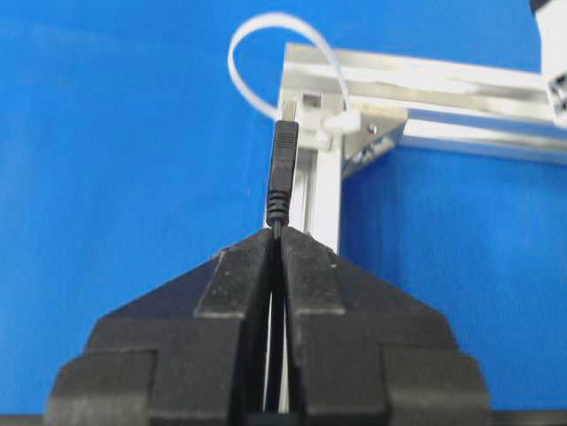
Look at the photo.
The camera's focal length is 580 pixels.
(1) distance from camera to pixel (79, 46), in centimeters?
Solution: 28.4 centimeters
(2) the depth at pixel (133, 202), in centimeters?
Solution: 24.4 centimeters
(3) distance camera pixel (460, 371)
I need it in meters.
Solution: 0.079 meters
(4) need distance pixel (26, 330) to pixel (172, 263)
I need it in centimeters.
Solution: 5.9 centimeters
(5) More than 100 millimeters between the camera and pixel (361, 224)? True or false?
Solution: true
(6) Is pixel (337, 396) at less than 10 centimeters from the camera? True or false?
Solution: true
